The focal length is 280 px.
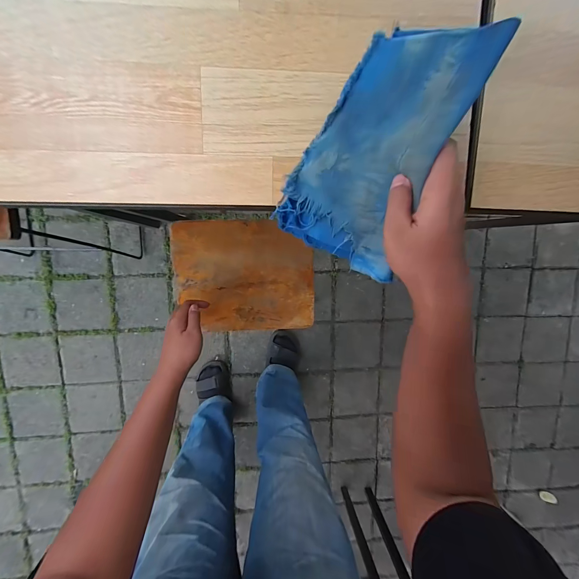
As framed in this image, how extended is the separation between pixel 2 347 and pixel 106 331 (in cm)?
37.8

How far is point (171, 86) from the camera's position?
1.015ft

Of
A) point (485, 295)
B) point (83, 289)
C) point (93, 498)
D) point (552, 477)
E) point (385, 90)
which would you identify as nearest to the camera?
point (385, 90)

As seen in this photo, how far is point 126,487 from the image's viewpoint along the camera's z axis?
1.162ft

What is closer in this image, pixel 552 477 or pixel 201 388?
pixel 201 388

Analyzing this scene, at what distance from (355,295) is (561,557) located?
1.800 m

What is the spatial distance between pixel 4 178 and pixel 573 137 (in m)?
0.695

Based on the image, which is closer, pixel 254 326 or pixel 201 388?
pixel 254 326

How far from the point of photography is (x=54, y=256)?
3.367 feet

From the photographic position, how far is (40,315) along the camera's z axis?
3.457 ft

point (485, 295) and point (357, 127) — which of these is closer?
point (357, 127)

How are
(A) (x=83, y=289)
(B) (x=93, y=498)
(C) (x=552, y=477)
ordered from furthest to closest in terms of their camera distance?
(C) (x=552, y=477) → (A) (x=83, y=289) → (B) (x=93, y=498)

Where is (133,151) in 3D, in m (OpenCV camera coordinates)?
(-0.177, -0.156, 0.315)

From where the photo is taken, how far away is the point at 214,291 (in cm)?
60.9

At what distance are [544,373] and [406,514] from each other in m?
1.416

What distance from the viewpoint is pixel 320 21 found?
309 mm

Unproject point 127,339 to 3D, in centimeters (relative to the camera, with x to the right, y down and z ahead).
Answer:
(-64.9, 20.0, 111.3)

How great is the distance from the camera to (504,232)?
1146 millimetres

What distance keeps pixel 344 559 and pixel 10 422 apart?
1.370m

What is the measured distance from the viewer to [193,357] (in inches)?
17.88

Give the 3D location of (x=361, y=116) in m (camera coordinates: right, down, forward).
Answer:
(0.079, -0.191, 0.306)

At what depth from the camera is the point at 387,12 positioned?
0.309 meters

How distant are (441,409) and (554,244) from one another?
1351 mm
